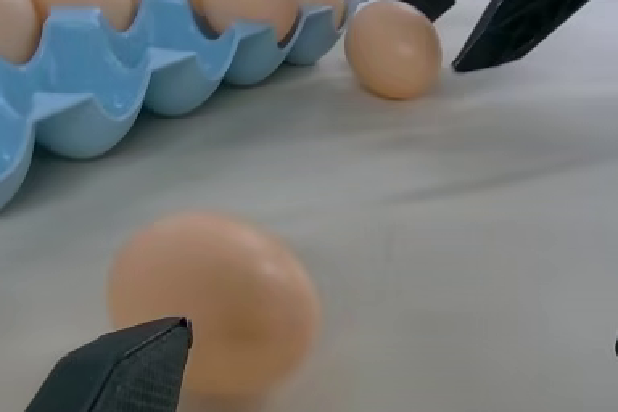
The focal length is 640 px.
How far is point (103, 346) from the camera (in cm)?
7.9
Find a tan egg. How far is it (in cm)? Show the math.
Location: (395, 50)
Endpoints: (393, 0), (393, 98)
Size in pixels = 98 - 0 = 98 px
Actual size ≈ 4.0 cm
Distance from the camera = focal length · actual size / size in pixels = 640 · 4.0 / 98 = 26.1 cm
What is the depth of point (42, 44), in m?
0.21
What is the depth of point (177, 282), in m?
0.12
